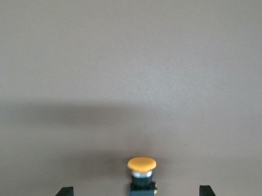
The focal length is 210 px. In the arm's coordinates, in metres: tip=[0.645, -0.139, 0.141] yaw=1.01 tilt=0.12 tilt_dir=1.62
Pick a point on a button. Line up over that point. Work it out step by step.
Button: at (141, 191)
Spot straight below the gripper: (132, 150)
Error right in the image ≈ 0.012 m
Error up in the image ≈ -0.056 m
Image right, in the arm's axes = (cos(yaw), sin(yaw)) = (cos(1.01), sin(1.01)) = (0.532, 0.847)
Image up, in the arm's axes = (-sin(yaw), cos(yaw)) = (-0.847, 0.532)
Move = error right × image right + error up × image up = 0.012 × (0.532, 0.847) + (-0.056) × (-0.847, 0.532) = (0.054, -0.020) m
Target = tip + move = (0.645, -0.139) + (0.054, -0.020) = (0.699, -0.159) m
Length of the move = √(0.054² + (-0.020)²) = 0.058 m
Lined up before the move (within 0.02 m)? 0.058 ≥ 0.02, so no
